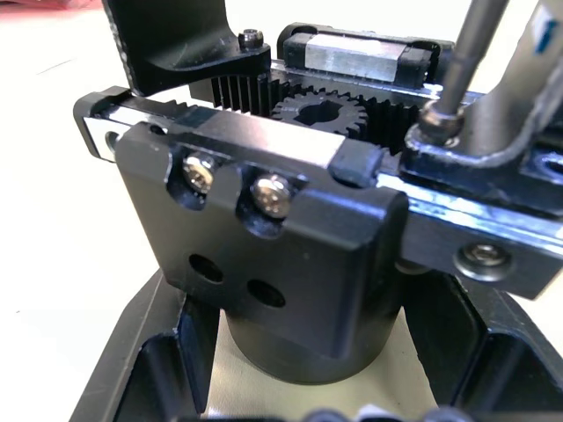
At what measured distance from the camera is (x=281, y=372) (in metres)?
0.077

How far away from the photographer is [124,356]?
55 millimetres

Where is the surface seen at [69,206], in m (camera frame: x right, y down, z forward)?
(-0.078, -0.001, 0.126)

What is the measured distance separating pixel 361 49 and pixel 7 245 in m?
0.123

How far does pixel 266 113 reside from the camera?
7.8 centimetres

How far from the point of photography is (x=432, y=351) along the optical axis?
7.0cm

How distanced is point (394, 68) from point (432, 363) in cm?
5.9

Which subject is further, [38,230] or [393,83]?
[38,230]

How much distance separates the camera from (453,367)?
0.209 feet

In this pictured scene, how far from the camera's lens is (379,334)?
7.1cm

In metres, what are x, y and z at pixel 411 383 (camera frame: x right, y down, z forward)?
(0.032, 0.043, 0.085)

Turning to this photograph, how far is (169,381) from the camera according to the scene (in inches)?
2.39

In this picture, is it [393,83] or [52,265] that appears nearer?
[393,83]

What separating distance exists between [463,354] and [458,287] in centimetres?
1.2

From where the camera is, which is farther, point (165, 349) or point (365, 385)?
point (365, 385)

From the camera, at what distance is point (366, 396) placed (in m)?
0.083

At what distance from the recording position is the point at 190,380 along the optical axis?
2.55 inches

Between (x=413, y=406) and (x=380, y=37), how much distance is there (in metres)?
0.083

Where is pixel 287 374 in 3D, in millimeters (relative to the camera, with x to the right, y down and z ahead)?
(1, 37, 78)

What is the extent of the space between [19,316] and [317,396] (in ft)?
0.275

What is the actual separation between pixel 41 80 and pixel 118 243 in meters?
0.158

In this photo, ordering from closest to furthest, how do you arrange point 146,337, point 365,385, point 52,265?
1. point 146,337
2. point 365,385
3. point 52,265

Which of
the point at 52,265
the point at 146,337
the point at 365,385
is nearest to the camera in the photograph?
the point at 146,337
